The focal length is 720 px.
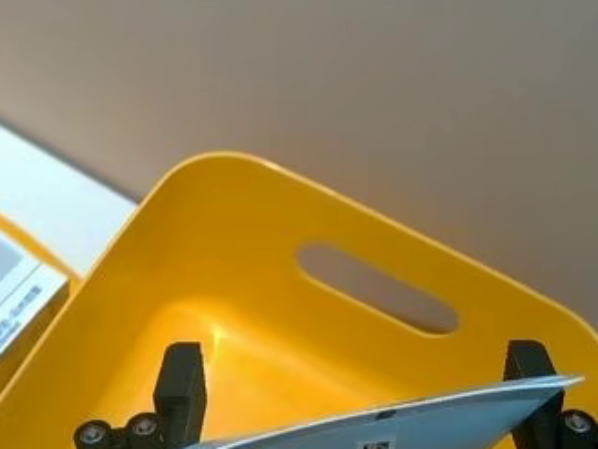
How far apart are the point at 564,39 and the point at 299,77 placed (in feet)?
0.351

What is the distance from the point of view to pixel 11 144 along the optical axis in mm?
411

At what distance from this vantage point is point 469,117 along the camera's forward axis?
268 mm

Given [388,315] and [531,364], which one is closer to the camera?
[531,364]

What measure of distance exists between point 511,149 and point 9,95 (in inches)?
10.76

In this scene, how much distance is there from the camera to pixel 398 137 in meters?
0.291

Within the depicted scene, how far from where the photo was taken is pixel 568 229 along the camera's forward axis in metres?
0.284

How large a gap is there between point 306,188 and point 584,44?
119mm

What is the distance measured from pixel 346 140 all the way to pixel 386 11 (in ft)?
0.220

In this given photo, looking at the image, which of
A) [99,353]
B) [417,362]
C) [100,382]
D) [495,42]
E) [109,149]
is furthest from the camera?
[109,149]

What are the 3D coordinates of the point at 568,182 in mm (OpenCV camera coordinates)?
(102, -16, 268)

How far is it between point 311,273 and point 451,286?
0.232 feet

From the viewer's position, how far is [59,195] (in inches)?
15.81

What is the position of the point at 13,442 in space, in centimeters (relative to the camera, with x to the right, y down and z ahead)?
(-9.7, 7.4, 24.3)

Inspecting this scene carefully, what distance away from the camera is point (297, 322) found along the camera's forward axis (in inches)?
14.25

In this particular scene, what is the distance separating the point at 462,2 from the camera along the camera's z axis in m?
0.236

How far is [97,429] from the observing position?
0.482ft

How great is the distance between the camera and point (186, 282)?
0.357 meters

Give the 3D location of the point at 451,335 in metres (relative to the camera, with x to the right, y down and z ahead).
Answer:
(0.070, 0.051, 0.325)

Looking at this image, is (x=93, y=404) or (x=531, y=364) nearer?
(x=531, y=364)

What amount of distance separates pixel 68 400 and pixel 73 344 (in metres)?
0.037

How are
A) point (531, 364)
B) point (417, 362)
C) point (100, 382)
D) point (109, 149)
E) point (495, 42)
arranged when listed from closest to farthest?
point (531, 364), point (495, 42), point (100, 382), point (417, 362), point (109, 149)

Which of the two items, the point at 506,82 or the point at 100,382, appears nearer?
the point at 506,82
